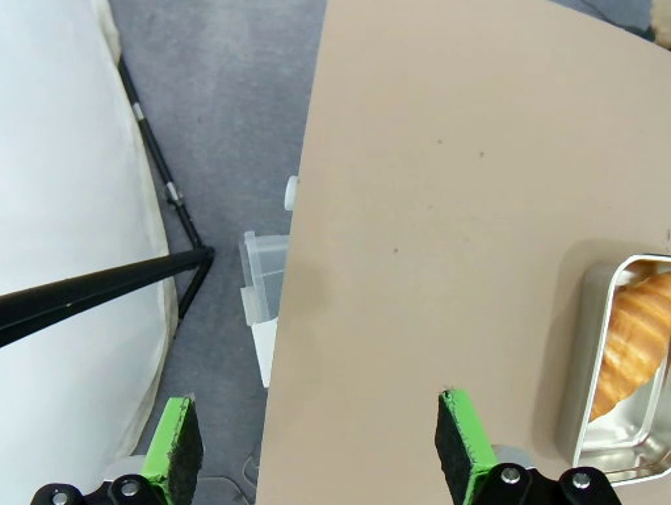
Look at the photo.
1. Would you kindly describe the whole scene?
A gripper with green and black fingertips is held over a beige tabletop, where a shiny metal tray holds a golden-brown item that looks like bread. To the left, a grey floor is visible with a clear plastic container, black poles and a large white sheet of material.
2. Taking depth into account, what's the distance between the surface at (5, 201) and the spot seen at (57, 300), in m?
approx. 0.336 metres
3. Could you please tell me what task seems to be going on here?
A gripper seems to be working at a table, possibly to handle a bread-like item or its container.
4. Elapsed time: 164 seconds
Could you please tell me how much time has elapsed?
164 seconds
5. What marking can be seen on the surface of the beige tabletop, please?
A few small dark specks
